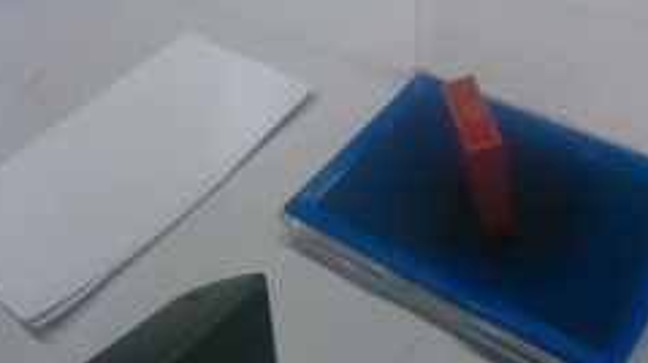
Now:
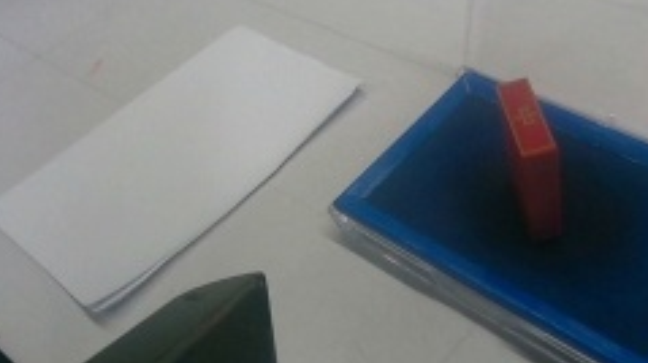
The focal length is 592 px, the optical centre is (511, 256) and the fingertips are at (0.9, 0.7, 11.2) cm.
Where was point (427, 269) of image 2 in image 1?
[381, 271]
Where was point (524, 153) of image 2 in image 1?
[470, 148]
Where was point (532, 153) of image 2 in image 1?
[478, 148]
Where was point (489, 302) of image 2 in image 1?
[444, 301]
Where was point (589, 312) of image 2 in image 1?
[543, 308]
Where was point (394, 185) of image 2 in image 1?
[346, 188]
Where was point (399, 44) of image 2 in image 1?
[351, 49]
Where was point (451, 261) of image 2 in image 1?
[405, 262]
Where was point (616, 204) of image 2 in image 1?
[568, 200]
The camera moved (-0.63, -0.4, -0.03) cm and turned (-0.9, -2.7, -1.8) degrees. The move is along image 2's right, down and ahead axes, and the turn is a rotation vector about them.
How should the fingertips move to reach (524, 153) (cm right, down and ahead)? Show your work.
Match in image 1: (470, 148)
Lens distortion: small
Without the rotation = (470, 148) rotated by (0.9, 2.7, 1.8) degrees = (501, 138)
Disparity in x = 501 - 524 = -23 px
Pixels from centre = 501 - 511 = -10 px
Depth = (focal length × move right - pixels from centre × move ahead) / disparity = (592 × (-0.63) - (-10) × (-0.03)) / (-23) = (-372.96 - 0.3) / (-23) = -373.26 / (-23) = 16.2 cm
Right of the camera = (x - centre x) × depth / focal length = (524 - 511) × 16.2 / 592 = 0.4 cm
Down from the camera = (y - centre y) × depth / focal length = (153 - 256) × 16.2 / 592 = -2.8 cm
Offset = (right, down, depth) - fingertips = (0.4, -2.8, 16.2) - (0.9, 0.7, 11.2) = (-0.5, -3.5, 5.0) cm
If I closed now, would that point be between the fingertips? no
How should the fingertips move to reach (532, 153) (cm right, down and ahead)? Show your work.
Match in image 1: (478, 148)
Lens distortion: small
Without the rotation = (478, 148) rotated by (0.9, 2.7, 1.8) degrees = (509, 138)
Disparity in x = 509 - 532 = -23 px
Pixels from centre = 509 - 511 = -2 px
Depth = (focal length × move right - pixels from centre × move ahead) / disparity = (592 × (-0.63) - (-2) × (-0.03)) / (-23) = (-372.96 - 0.06) / (-23) = -373.02 / (-23) = 16.2 cm
Right of the camera = (x - centre x) × depth / focal length = (532 - 511) × 16.2 / 592 = 0.6 cm
Down from the camera = (y - centre y) × depth / focal length = (153 - 256) × 16.2 / 592 = -2.8 cm
Offset = (right, down, depth) - fingertips = (0.6, -2.8, 16.2) - (0.9, 0.7, 11.2) = (-0.3, -3.5, 5.0) cm
If I closed now, would that point be between the fingertips? no
